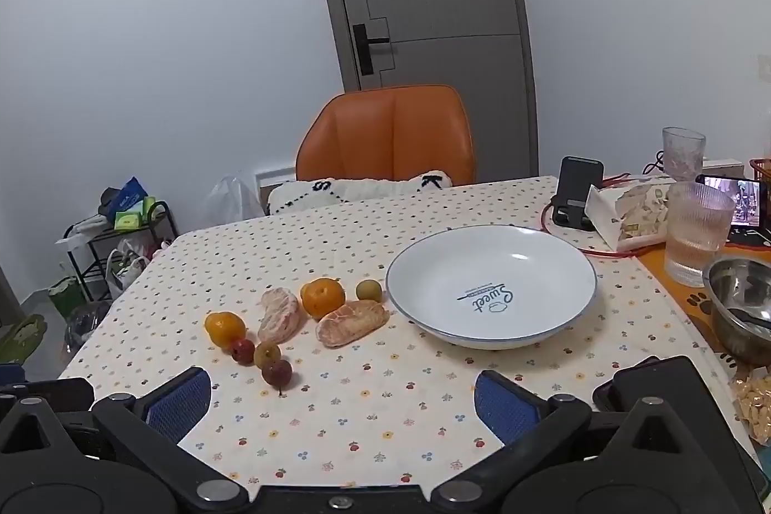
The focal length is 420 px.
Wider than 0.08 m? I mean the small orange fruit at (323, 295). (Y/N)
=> N
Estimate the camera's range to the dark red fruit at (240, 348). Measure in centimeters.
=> approx. 38.0 cm
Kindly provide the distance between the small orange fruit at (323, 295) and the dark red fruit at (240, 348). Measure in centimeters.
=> approx. 9.7 cm
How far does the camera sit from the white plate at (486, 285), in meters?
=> approx. 0.415 m
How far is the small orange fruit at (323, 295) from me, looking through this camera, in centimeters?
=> approx. 41.1 cm
